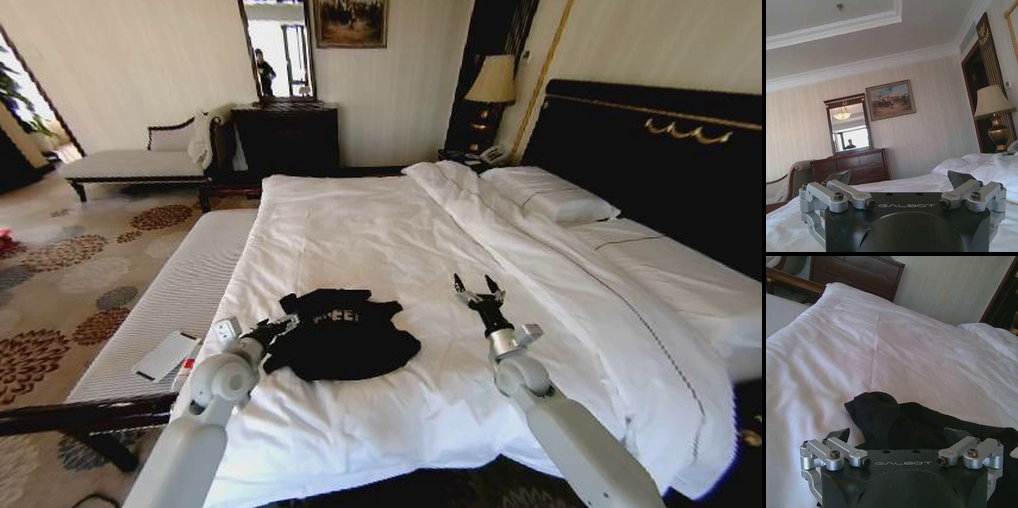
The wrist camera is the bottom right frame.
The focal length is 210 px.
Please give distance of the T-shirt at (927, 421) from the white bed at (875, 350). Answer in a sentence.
The 3D distance between the T-shirt at (927, 421) and the white bed at (875, 350) comes to 33.2 centimetres.
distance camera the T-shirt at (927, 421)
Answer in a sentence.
As far as I can tell, the T-shirt at (927, 421) is 41.0 centimetres from the camera.
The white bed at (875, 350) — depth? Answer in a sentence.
The picture puts the white bed at (875, 350) at a depth of 66.1 centimetres.
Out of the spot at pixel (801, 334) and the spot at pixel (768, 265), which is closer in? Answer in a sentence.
Weighing the spot at pixel (801, 334) against the spot at pixel (768, 265) for camera distance, the nearer is the spot at pixel (801, 334).
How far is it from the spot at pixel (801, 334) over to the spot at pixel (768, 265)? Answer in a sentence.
The distance of the spot at pixel (801, 334) from the spot at pixel (768, 265) is about 244.5 centimetres.
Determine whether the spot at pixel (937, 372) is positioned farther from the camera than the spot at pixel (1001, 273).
No.
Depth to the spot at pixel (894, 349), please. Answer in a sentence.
Seen from the camera, the spot at pixel (894, 349) lies at a depth of 71.9 centimetres.
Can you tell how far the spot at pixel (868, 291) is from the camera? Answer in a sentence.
The distance from the camera to the spot at pixel (868, 291) is 278.9 centimetres.
